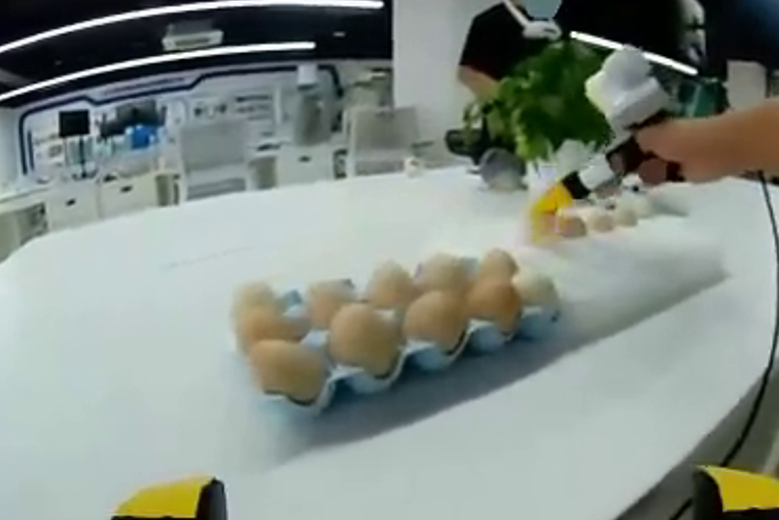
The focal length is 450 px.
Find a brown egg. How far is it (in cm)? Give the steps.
Pixel: (434, 319)
Edges: (409, 309), (465, 326)
Size in the image = √((465 - 409)² + (326 - 309)²) = 59 px
Real size ≈ 3.8 cm
Distance from the camera = focal length × real size / size in the image = 450 × 3.8 / 59 = 29.0 cm
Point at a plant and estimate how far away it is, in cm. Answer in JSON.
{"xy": [537, 110], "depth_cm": 80.6}
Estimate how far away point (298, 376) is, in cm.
24.2
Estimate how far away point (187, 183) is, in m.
2.31
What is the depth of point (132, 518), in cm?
7.1
